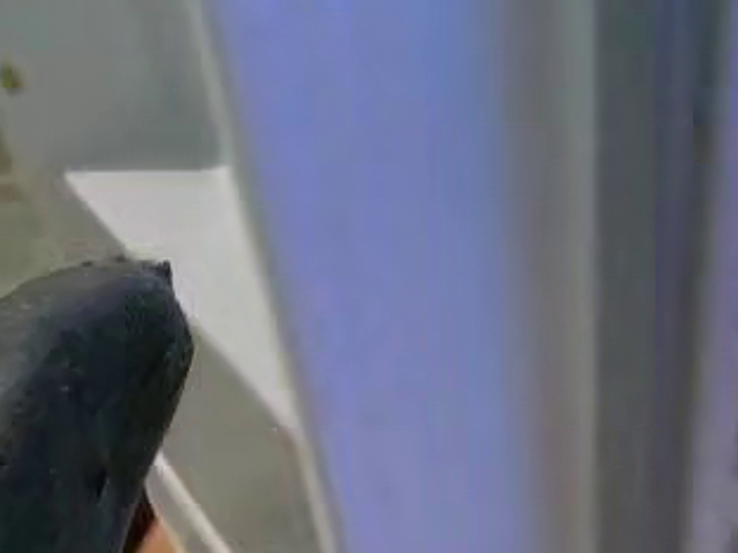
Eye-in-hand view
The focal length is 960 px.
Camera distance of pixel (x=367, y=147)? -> approx. 18.9cm
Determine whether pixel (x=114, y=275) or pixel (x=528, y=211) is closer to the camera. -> pixel (x=114, y=275)
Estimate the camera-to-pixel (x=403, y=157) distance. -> approx. 19.1cm
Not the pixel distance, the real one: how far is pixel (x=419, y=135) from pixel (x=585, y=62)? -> approx. 3.6cm
